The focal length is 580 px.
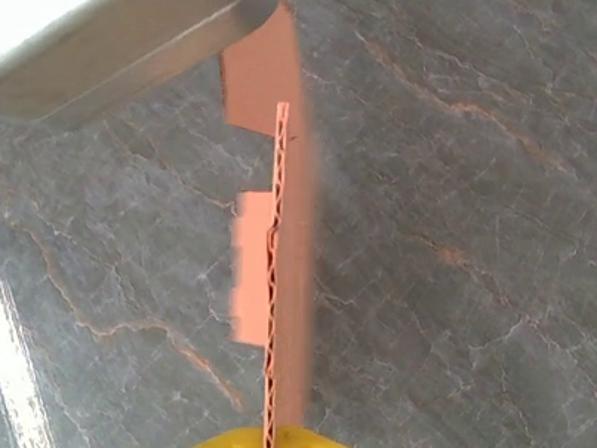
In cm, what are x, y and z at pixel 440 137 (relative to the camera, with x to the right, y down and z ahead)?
(10.1, -6.2, 42.0)

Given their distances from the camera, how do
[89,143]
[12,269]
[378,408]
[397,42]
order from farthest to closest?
[397,42] > [89,143] > [12,269] > [378,408]

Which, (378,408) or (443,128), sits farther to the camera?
(443,128)

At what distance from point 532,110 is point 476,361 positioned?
187 mm

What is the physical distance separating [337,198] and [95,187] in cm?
17.1

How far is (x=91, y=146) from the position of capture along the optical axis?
0.416m

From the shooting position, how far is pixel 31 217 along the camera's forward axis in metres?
0.398

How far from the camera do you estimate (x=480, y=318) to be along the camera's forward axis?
0.378 meters

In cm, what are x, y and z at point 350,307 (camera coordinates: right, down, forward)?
(3.4, 5.5, 38.0)

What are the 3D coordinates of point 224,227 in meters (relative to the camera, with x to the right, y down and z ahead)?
(-0.051, 0.003, 0.397)

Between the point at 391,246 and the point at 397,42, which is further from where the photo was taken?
the point at 397,42

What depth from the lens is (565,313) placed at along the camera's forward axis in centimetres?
38.0

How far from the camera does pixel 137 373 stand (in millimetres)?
364

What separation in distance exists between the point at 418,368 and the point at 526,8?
290 mm

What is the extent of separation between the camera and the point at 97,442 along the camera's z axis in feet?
1.147

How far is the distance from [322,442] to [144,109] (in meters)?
0.381

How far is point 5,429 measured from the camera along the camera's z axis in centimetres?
35.1

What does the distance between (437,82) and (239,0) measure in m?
0.393

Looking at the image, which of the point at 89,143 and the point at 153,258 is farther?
the point at 89,143

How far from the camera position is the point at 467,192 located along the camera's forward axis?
40.7 cm

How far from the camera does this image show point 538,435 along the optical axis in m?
0.355

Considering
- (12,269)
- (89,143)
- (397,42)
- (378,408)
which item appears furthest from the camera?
(397,42)

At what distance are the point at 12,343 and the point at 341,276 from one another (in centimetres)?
22.1
